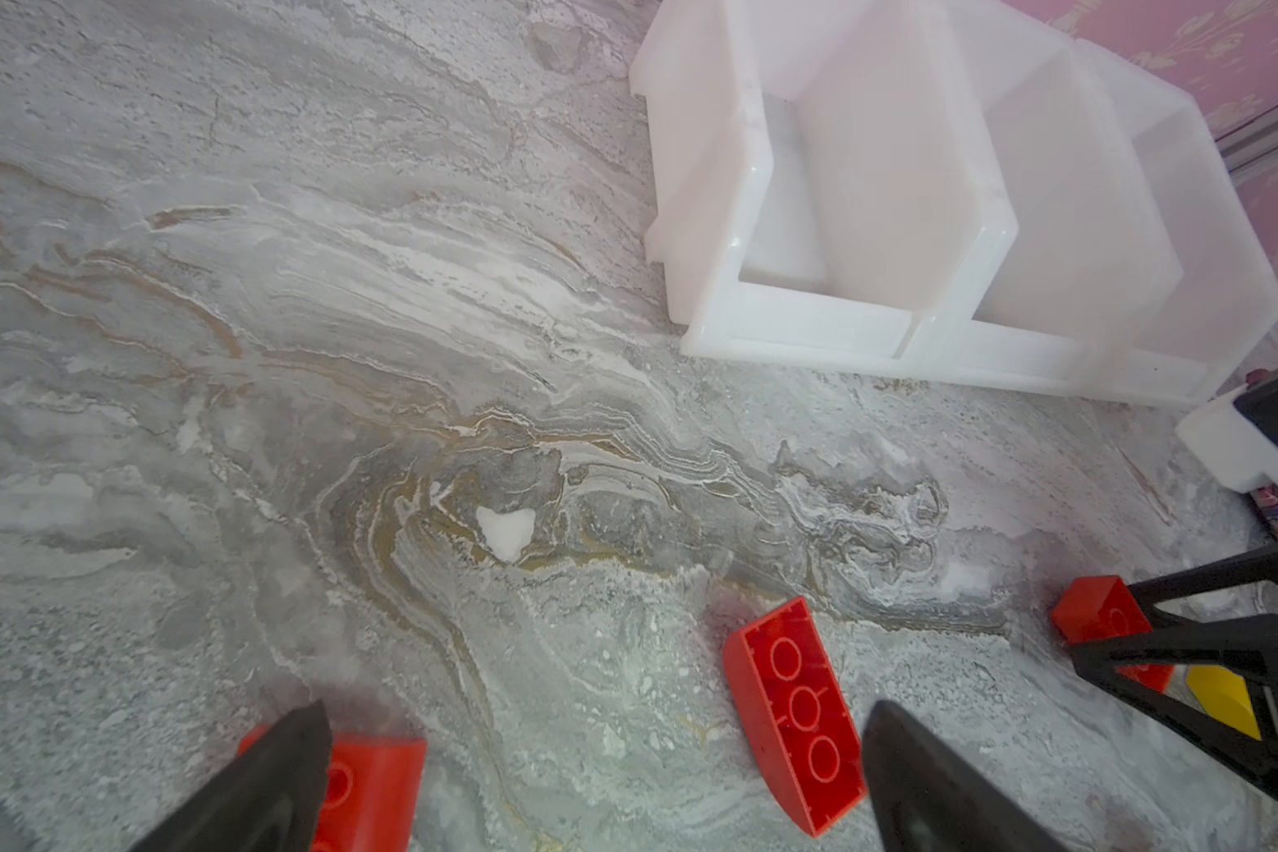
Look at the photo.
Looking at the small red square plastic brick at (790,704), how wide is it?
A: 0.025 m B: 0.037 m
B
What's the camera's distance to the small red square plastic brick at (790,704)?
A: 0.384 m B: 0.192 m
B
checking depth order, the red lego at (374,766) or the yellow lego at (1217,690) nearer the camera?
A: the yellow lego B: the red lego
B
